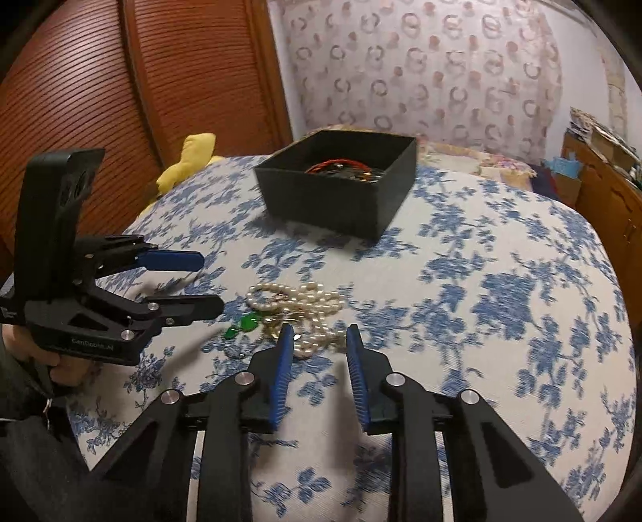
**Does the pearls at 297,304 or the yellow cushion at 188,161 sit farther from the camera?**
That would be the yellow cushion.

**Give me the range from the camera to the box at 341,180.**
Its depth is about 17.7 centimeters.

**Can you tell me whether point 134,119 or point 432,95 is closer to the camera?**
Closer: point 134,119

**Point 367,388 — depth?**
Somewhere near 7.6 centimeters.

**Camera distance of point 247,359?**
15.0 centimeters or so.

